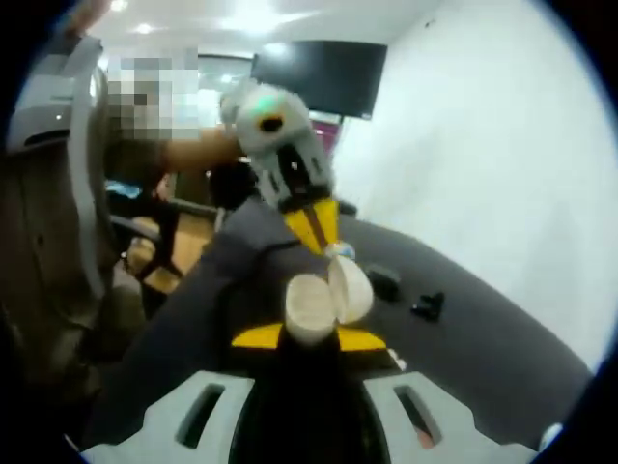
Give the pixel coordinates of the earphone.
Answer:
[340, 251]

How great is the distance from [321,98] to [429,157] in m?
0.553

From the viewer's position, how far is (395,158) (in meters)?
1.080

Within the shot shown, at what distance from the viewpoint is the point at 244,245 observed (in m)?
0.250

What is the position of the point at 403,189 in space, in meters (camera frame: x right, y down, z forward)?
(0.493, -0.227, 0.981)

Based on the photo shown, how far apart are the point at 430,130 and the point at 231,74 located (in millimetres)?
2803

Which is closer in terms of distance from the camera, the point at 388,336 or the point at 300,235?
the point at 388,336

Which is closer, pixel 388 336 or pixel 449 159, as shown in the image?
pixel 388 336

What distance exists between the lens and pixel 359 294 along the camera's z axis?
112mm

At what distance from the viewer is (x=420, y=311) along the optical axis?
0.193 metres

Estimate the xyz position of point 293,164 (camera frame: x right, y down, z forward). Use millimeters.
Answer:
(-19, -79, 229)

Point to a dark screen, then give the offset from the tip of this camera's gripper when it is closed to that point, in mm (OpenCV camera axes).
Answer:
(323, 75), offset (47, -679, 509)

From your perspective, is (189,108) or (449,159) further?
(189,108)

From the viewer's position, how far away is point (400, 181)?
101.3cm

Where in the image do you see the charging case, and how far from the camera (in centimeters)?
[327,296], 12.5 centimeters

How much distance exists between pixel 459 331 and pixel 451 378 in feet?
0.307

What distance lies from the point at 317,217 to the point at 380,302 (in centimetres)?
11.4

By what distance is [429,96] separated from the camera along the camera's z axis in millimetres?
768

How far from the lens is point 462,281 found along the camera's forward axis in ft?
1.210

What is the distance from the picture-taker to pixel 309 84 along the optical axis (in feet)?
2.202
